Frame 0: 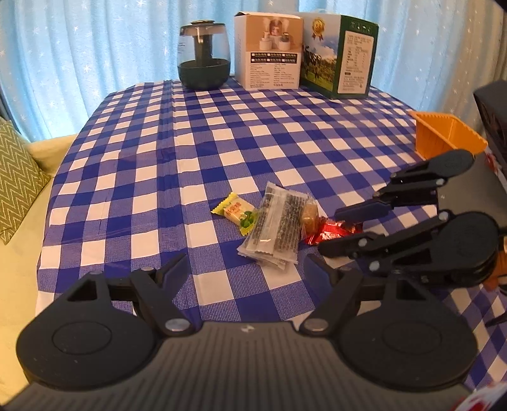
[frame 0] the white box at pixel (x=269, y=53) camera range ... 45.1 cm.
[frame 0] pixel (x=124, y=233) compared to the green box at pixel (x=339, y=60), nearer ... Pixel (x=124, y=233).
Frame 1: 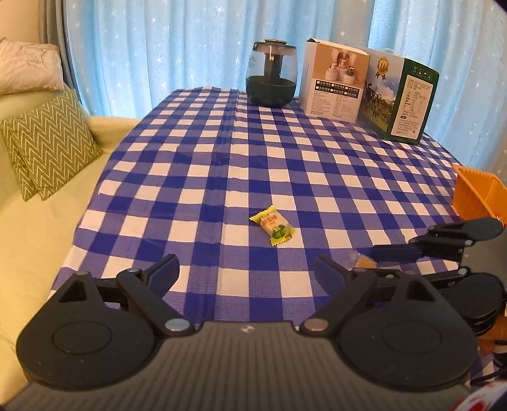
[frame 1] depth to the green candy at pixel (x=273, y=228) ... 23.7 cm.
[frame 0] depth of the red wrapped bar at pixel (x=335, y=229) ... 20.2 cm.
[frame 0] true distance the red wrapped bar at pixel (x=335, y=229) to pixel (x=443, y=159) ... 12.3 cm.
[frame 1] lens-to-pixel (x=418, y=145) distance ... 48.3 cm.
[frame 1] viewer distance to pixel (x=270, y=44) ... 46.4 cm.
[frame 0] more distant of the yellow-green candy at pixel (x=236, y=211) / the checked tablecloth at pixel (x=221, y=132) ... The checked tablecloth.
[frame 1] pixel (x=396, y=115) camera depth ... 43.0 cm.
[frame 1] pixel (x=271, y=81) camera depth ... 52.5 cm.
